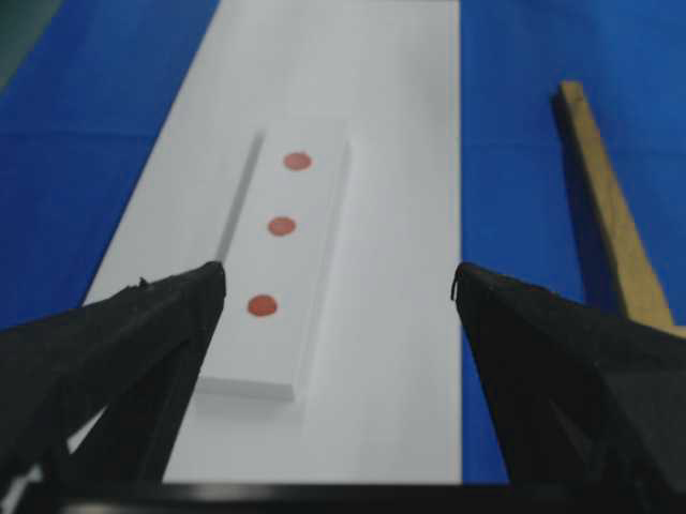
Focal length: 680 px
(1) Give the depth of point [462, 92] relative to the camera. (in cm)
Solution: 54.6cm
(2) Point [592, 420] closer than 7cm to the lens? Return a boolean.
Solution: false
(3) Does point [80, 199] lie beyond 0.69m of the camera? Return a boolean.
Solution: false
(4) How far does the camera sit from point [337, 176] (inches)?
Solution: 18.0in
